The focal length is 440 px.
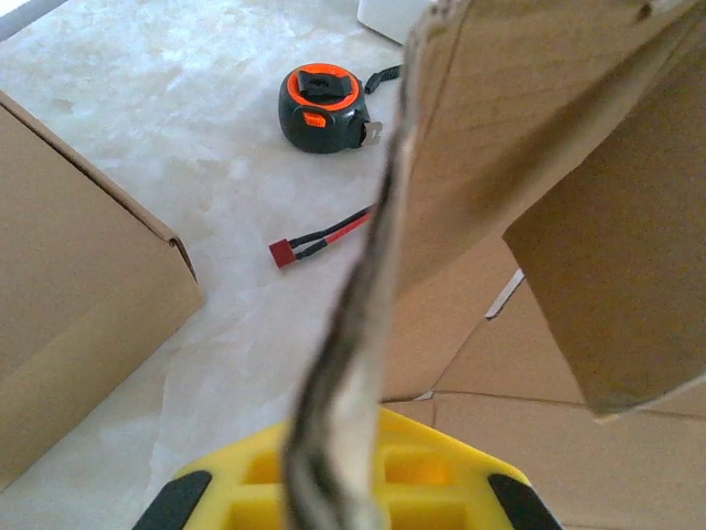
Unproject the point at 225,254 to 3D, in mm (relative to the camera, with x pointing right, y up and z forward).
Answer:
(-67, 8, 241)

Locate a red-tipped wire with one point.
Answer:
[300,250]

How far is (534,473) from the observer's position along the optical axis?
18.1 centimetres

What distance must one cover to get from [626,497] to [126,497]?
21.0cm

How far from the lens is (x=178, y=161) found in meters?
0.272

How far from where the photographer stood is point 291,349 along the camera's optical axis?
0.714 feet

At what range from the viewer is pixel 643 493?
18.2cm

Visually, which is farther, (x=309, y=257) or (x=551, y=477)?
(x=309, y=257)

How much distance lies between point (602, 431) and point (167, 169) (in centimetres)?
27.3

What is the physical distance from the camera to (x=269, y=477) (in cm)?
7.2

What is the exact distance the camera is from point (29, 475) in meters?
0.180

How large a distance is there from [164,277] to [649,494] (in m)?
0.228

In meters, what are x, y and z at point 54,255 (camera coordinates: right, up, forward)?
(-0.119, 0.005, 0.175)

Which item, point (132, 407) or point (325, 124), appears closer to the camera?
point (132, 407)

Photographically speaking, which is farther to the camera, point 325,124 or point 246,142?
point 246,142

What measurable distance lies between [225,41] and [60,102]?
0.128 m

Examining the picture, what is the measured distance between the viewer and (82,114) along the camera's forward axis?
28.4cm

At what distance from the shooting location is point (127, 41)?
1.072 ft
